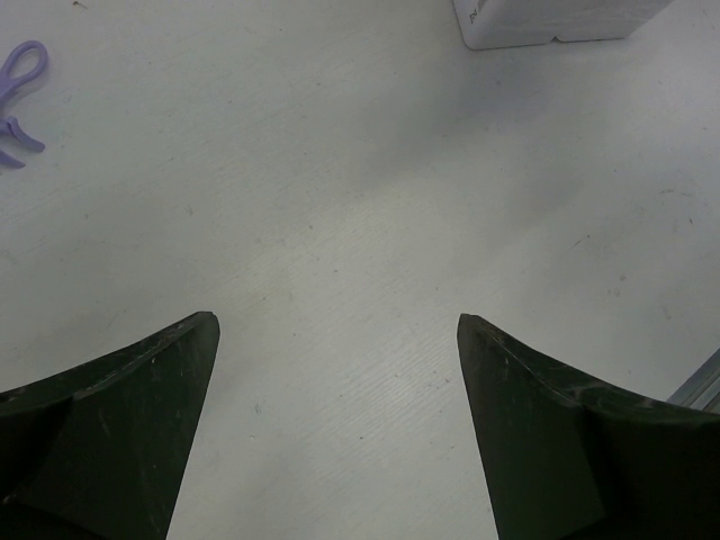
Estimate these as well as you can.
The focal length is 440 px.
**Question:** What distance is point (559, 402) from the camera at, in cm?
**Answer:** Point (559, 402) sits about 7.7 centimetres away.

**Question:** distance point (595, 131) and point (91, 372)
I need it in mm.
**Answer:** 451 millimetres

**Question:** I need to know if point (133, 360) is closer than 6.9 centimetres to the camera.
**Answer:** No

